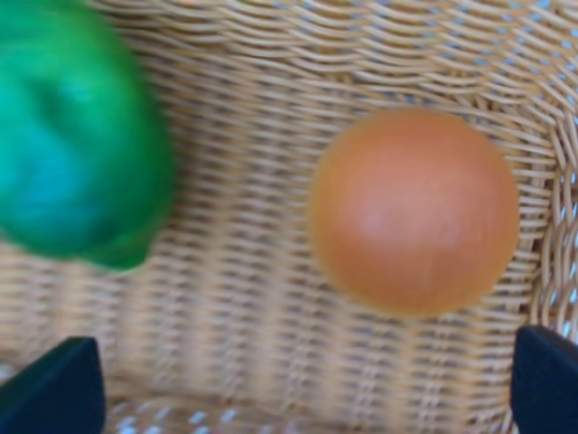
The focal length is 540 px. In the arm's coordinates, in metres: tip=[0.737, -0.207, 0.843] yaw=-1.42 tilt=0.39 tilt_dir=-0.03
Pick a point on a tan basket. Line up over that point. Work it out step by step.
Tan basket: at (231, 316)
Spot straight below the gripper: (283, 299)
Offset right in the picture ≈ -0.020 m
Offset up in the picture ≈ -0.006 m
Picture right, in the arm's axes = (cos(yaw), sin(yaw)) = (cos(-1.42), sin(-1.42)) = (0.150, -0.989)
Picture up, in the arm's axes = (-sin(yaw), cos(yaw)) = (0.989, 0.150)
Move = offset right * picture right + offset up * picture up = -0.020 * (0.150, -0.989) + (-0.006) * (0.989, 0.150) = (-0.009, 0.019) m
New position = tip + move = (0.737, -0.207) + (-0.009, 0.019) = (0.728, -0.188) m
Distance to move = sqrt((-0.009)^2 + 0.019^2) = 0.021 m
Already lined up (within 0.02 m)? 0.021 >= 0.02, so no
